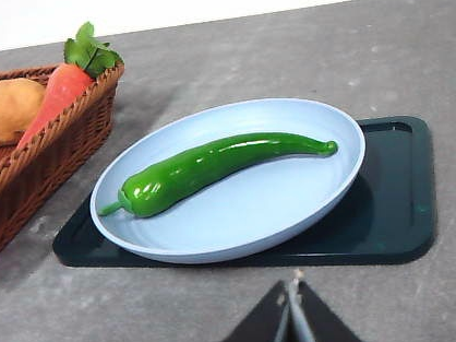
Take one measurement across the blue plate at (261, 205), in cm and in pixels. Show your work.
Real size ≈ 18.9 cm
Edges: (96, 226), (363, 137)
Apparent size = √((363 - 96)² + (226 - 137)²) = 281 px
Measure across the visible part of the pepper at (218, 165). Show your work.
Real size ≈ 14.5 cm
Edges: (117, 200), (305, 136)
Apparent size = √((305 - 117)² + (200 - 136)²) = 199 px
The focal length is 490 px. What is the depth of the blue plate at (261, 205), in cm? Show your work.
Distance from the camera = focal length · real size / apparent size = 490 · 18.9 / 281 = 33.0 cm
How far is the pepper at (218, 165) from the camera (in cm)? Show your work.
Distance from the camera = focal length · real size / apparent size = 490 · 14.5 / 199 = 35.7 cm
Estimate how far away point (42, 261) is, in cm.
35.2
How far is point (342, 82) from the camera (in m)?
0.494
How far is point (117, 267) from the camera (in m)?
0.333
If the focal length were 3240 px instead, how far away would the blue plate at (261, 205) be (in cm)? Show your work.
Distance from the camera = focal length · real size / apparent size = 3240 · 18.9 / 281 = 217.9 cm
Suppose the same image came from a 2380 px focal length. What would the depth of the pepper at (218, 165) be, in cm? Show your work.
Distance from the camera = focal length · real size / apparent size = 2380 · 14.5 / 199 = 173.4 cm
